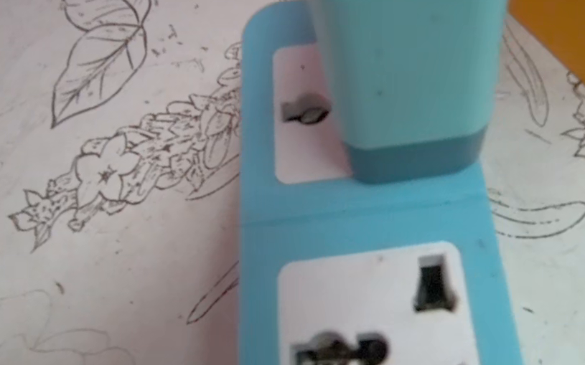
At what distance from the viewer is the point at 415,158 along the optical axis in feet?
0.26

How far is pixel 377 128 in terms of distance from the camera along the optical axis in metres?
0.07

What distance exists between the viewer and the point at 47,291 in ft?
0.44

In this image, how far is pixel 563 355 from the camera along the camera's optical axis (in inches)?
3.76

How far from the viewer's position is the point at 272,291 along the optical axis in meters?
0.08

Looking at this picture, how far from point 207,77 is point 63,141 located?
44mm

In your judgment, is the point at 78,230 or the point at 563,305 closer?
the point at 563,305

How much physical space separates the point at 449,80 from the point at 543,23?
88mm

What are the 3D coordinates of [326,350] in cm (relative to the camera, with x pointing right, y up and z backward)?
(0.6, -2.5, -7.5)

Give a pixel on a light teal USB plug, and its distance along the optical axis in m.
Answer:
(406, 41), 0.061 m

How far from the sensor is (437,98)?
6.7cm

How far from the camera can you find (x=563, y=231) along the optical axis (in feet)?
0.36

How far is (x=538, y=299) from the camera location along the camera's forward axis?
4.03 inches

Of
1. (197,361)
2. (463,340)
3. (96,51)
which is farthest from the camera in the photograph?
(96,51)

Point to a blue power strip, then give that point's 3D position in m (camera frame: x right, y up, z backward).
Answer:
(385, 356), at (0.014, -0.025, -0.072)

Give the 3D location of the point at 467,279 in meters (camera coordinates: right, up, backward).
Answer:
(0.028, -0.015, -0.074)

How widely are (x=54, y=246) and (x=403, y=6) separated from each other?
0.12 meters

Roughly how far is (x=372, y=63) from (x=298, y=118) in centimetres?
3.2

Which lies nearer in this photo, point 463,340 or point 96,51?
point 463,340
